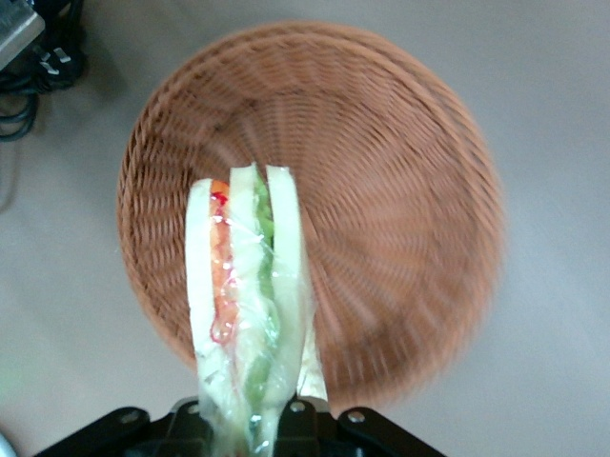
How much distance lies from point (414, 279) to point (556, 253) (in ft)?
0.340

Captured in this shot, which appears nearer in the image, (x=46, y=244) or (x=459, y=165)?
(x=459, y=165)

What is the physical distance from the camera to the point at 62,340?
1.391 feet

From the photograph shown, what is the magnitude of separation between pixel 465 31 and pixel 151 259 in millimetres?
303

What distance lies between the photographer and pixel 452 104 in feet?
0.736

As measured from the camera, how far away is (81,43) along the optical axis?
13.39 inches

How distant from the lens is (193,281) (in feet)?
0.419

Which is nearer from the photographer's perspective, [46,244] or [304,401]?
[304,401]

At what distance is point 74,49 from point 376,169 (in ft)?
0.951

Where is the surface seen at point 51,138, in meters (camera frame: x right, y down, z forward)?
(-0.258, -0.096, 0.371)

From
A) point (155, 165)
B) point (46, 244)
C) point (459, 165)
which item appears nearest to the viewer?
point (459, 165)

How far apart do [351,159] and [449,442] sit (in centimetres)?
26.0

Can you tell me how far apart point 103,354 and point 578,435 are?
0.460 metres

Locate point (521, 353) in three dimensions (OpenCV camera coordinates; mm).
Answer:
(170, 96, 292)

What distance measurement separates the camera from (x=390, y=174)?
0.283 metres

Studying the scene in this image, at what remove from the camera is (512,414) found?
303 mm

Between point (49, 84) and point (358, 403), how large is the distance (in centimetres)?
38.6

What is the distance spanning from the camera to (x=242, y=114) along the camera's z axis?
304mm

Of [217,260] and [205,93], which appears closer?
[217,260]

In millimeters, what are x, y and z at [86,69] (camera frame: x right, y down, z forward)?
(-208, -153, 344)

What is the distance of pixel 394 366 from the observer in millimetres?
277

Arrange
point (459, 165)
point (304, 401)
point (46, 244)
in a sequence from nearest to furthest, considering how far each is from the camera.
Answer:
point (304, 401) → point (459, 165) → point (46, 244)

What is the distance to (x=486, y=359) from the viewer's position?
30.0cm
